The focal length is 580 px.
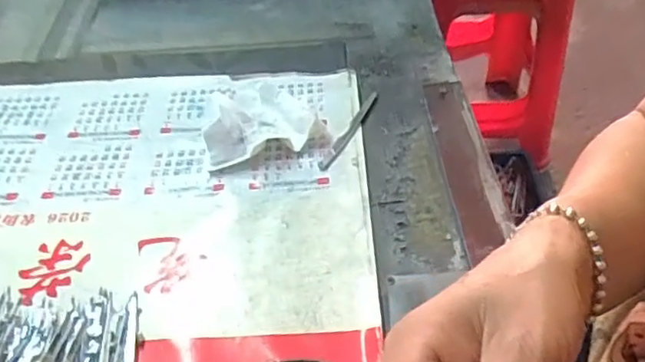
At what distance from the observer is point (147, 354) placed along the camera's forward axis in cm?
35.8

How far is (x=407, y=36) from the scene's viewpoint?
0.591m

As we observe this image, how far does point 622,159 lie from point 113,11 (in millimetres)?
563

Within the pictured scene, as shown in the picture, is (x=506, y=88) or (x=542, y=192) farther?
(x=506, y=88)

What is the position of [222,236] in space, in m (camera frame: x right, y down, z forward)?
(-0.072, 0.040, 0.419)

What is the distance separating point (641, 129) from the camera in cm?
36.8

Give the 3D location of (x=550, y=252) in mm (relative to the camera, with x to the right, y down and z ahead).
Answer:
(93, 29, 239)

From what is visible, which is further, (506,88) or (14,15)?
(506,88)

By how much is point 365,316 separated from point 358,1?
39.9 centimetres

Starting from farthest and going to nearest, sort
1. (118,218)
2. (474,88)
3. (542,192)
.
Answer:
(474,88) > (542,192) > (118,218)

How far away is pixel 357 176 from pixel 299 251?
81 millimetres

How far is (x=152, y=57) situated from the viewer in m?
0.600

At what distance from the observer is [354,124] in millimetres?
489

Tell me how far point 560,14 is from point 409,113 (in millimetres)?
732

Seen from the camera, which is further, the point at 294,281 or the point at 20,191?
the point at 20,191

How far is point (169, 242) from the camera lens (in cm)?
41.9

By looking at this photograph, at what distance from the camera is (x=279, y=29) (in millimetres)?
613

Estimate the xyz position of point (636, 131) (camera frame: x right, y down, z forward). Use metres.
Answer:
(0.199, -0.031, 0.370)

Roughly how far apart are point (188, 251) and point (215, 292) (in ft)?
0.138

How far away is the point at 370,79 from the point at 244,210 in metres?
0.190

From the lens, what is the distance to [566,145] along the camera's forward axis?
4.986ft

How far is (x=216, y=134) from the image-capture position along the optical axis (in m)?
0.461

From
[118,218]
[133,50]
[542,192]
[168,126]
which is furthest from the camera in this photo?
[542,192]
